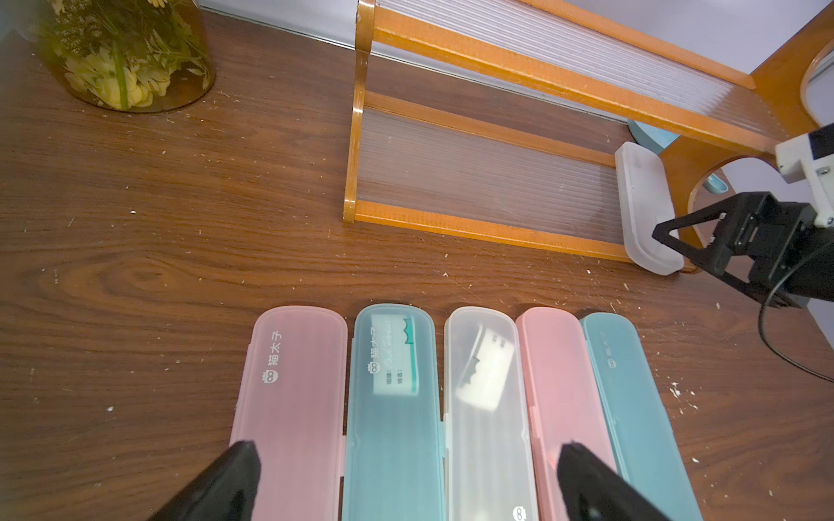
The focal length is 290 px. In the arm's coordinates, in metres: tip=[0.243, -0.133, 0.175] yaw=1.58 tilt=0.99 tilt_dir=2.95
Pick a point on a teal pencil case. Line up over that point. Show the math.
Teal pencil case: pixel (395, 427)
Where the gripper would land: (360, 450)
Offset right in the image ≈ 0.025 m
Offset up in the image ≈ 0.015 m
Image right, in the arm's axes = (cos(yaw), sin(yaw)) = (cos(1.58), sin(1.58)) = (-0.009, 1.000)
Image up, in the arm's axes = (-sin(yaw), cos(yaw)) = (-1.000, -0.009)
Move = offset right × image right + offset up × image up = 0.025 × (-0.009, 1.000) + 0.015 × (-1.000, -0.009) = (-0.015, 0.025) m
Target = tip + move = (0.243, -0.133) + (-0.015, 0.025) = (0.228, -0.108) m
Length of the move = √((-0.015)² + 0.025²) = 0.029 m
Lined up before moving (within 0.02 m)? 0.029 ≥ 0.02, so no
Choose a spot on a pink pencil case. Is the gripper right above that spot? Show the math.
Pink pencil case: pixel (291, 398)
Where the gripper would land: (360, 450)
Offset right in the image ≈ -0.055 m
Offset up in the image ≈ 0.033 m
Image right, in the arm's axes = (cos(yaw), sin(yaw)) = (cos(1.58), sin(1.58)) = (-0.009, 1.000)
Image up, in the arm's axes = (-sin(yaw), cos(yaw)) = (-1.000, -0.009)
Move = offset right × image right + offset up × image up = -0.055 × (-0.009, 1.000) + 0.033 × (-1.000, -0.009) = (-0.033, -0.055) m
Target = tip + move = (0.243, -0.133) + (-0.033, -0.055) = (0.210, -0.188) m
Length of the move = √((-0.033)² + (-0.055)²) = 0.064 m
Lined up (within 0.02 m)? 0.064 ≥ 0.02, so no
